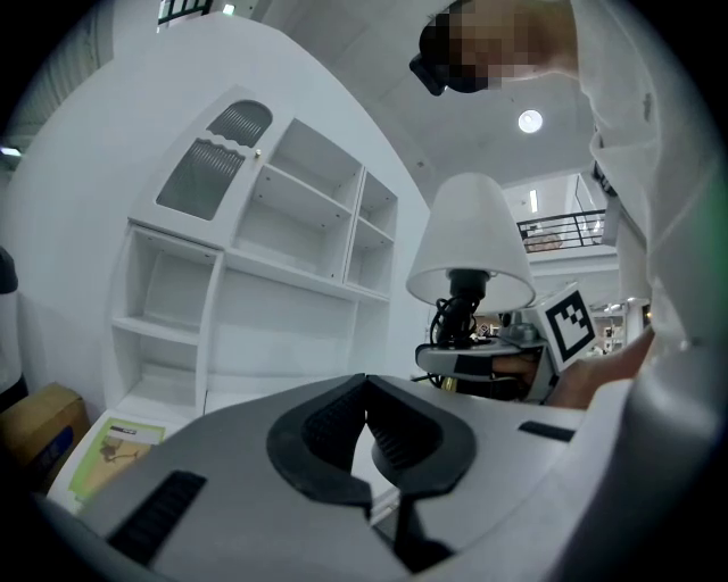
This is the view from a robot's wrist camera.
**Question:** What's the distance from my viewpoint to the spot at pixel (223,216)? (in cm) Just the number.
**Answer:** 38

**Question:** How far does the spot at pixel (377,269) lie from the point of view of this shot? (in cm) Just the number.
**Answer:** 96

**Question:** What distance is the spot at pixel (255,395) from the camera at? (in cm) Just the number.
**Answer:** 58

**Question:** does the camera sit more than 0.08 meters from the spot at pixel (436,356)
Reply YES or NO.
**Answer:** YES

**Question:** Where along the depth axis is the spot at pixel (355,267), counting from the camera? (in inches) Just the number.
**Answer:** 41

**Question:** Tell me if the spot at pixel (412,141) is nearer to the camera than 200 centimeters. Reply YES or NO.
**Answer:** NO

